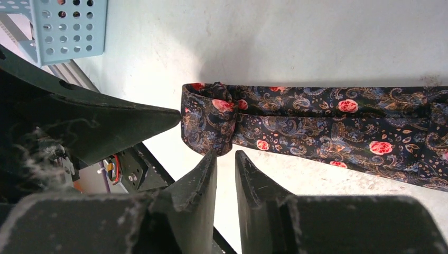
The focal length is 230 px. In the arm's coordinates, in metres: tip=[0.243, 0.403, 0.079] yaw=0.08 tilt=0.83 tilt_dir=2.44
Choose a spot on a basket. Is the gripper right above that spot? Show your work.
Basket: at (69, 23)
Going straight down, the gripper lands at: (268, 129)
Gap right in the image ≈ -0.244 m
Gap up in the image ≈ 0.096 m
Image right, in the arm's axes = (cos(yaw), sin(yaw)) = (cos(0.08), sin(0.08)) = (0.997, 0.080)
Image up, in the arm's axes = (-sin(yaw), cos(yaw)) = (-0.080, 0.997)
Move = gap right × image right + gap up × image up = -0.244 × (0.997, 0.080) + 0.096 × (-0.080, 0.997) = (-0.251, 0.076) m
Goal = tip + move = (0.243, 0.403) + (-0.251, 0.076) = (-0.008, 0.479) m
Length of the move = √((-0.251)² + 0.076²) = 0.262 m
Lined up (within 0.02 m)? 0.262 ≥ 0.02, so no
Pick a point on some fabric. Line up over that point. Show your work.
Fabric: at (371, 130)
Going straight down, the gripper lands at: (268, 129)
Gap right in the image ≈ 0.073 m
Gap up in the image ≈ 0.015 m
Image right, in the arm's axes = (cos(yaw), sin(yaw)) = (cos(0.08), sin(0.08)) = (0.997, 0.080)
Image up, in the arm's axes = (-sin(yaw), cos(yaw)) = (-0.080, 0.997)
Move = gap right × image right + gap up × image up = 0.073 × (0.997, 0.080) + 0.015 × (-0.080, 0.997) = (0.072, 0.021) m
Goal = tip + move = (0.243, 0.403) + (0.072, 0.021) = (0.315, 0.424) m
Length of the move = √(0.072² + 0.021²) = 0.075 m
Lined up already (within 0.02 m)? 0.075 ≥ 0.02, so no
